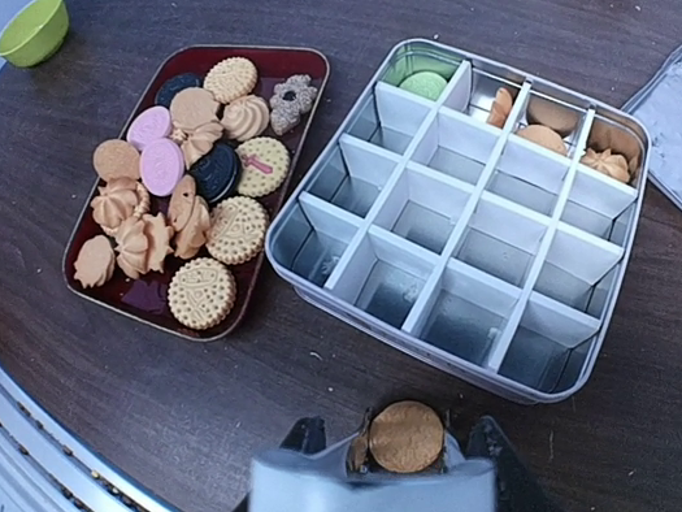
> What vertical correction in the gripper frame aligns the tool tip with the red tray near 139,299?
The gripper should go 8.6 cm down.
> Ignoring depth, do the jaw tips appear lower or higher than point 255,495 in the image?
The jaw tips are higher in the image.
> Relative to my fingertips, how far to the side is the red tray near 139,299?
17.9 cm to the left or so.
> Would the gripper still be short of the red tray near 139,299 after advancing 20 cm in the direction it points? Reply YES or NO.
NO.
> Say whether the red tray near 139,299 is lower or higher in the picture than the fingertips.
In the picture, the red tray near 139,299 appears higher than the fingertips.
